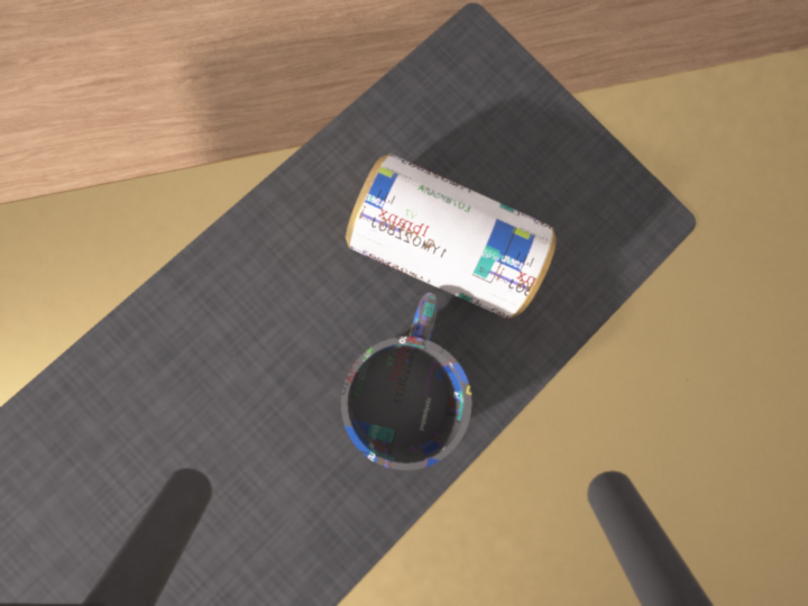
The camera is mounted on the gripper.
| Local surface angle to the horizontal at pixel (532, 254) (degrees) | 3 degrees |
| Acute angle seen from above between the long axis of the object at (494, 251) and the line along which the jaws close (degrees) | 23 degrees |
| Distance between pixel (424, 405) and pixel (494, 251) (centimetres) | 11 cm |
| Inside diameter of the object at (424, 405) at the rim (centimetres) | 7 cm |
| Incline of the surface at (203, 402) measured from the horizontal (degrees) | 0 degrees |
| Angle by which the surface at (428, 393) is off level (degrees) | 0 degrees |
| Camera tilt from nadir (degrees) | 9 degrees |
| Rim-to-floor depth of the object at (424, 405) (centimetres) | 6 cm |
